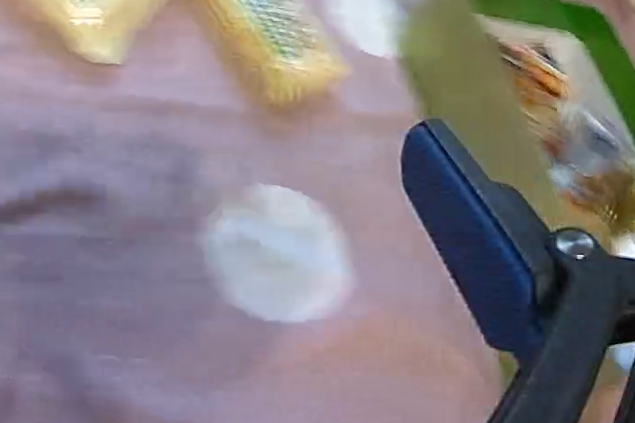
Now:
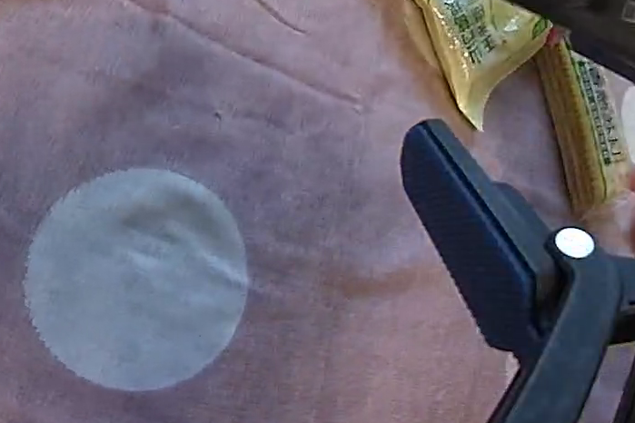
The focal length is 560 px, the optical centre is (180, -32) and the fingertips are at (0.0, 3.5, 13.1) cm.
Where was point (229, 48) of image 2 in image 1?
out of view
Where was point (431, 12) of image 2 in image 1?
out of view
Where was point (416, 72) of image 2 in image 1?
[33, 32]
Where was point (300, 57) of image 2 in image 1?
out of view
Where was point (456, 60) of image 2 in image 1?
[66, 12]
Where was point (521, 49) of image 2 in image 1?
out of view
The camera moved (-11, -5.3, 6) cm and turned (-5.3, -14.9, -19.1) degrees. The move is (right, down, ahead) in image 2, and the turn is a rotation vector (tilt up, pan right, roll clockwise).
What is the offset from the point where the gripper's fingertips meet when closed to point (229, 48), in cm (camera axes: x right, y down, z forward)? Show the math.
In image 1: out of view, so can't triangulate
Depth ~ 20.3 cm
Right of the camera = (x - centre x) * depth / focal length = (229 - 180) * 20.3 / 560 = 1.8 cm
Down from the camera = (y - centre y) * depth / focal length = (48 - (-32)) * 20.3 / 560 = 2.9 cm
From the fingertips = (right, down, depth) - fingertips = (1.8, 2.9, 20.3) - (0.0, 3.5, 13.1) = (1.8, -0.6, 7.2) cm
If I closed now, would that point be between the fingertips? no
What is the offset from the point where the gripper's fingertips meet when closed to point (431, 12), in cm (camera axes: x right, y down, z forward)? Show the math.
In image 1: out of view, so can't triangulate
Depth ~ 23.8 cm
Right of the camera ~ 11.5 cm
Down from the camera ~ 2.0 cm
From the fingertips = (right, down, depth) - fingertips = (11.5, 2.0, 23.8) - (0.0, 3.5, 13.1) = (11.5, -1.5, 10.7) cm
If I closed now, would that point be between the fingertips? no
